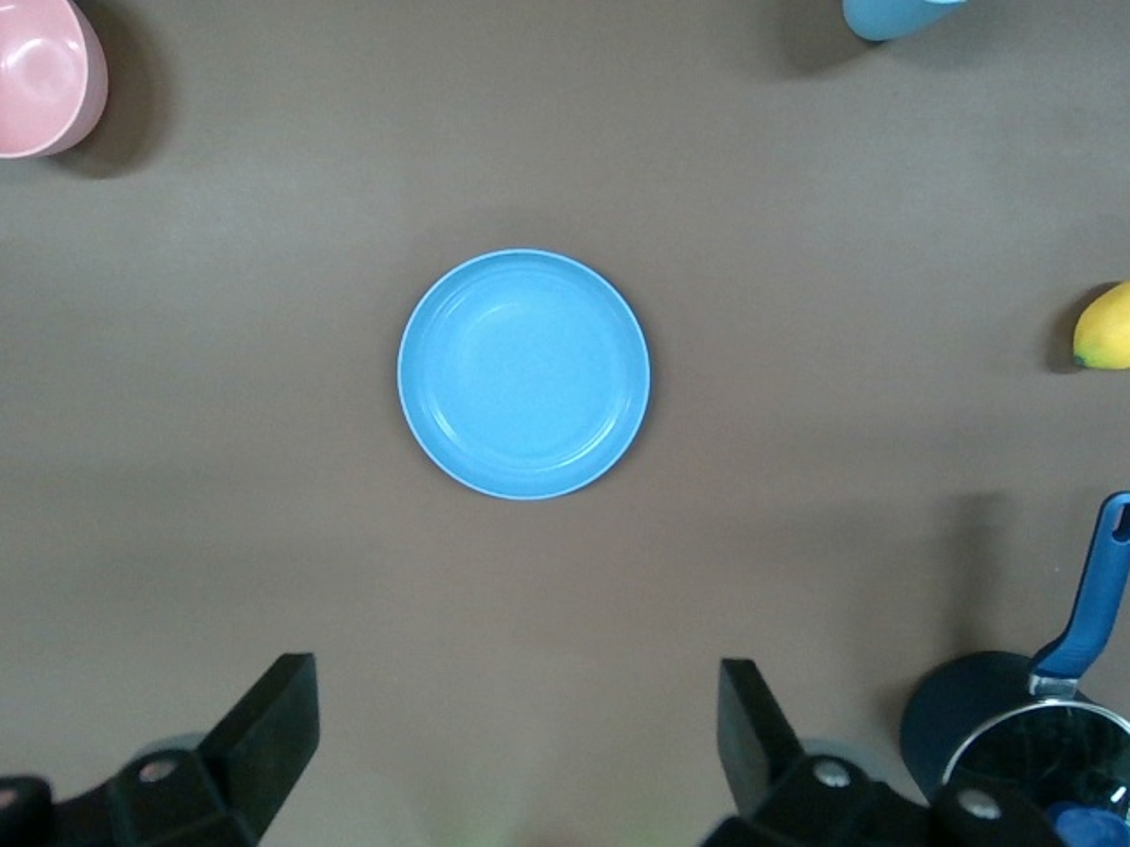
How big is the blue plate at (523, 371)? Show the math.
True span ≈ 20.0 cm
Edges: (398, 374), (648, 374)
Span in the image = 648 − 398 = 250 px
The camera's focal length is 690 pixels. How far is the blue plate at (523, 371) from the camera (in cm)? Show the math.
Distance from the camera = focal length × true span / span in the image = 690 × 20.0 / 250 = 55.2 cm
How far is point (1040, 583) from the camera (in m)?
0.59
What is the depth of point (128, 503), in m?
0.60
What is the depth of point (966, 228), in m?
0.53
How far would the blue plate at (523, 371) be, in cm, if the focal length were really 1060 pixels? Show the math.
Distance from the camera = focal length × true span / span in the image = 1060 × 20.0 / 250 = 84.8 cm
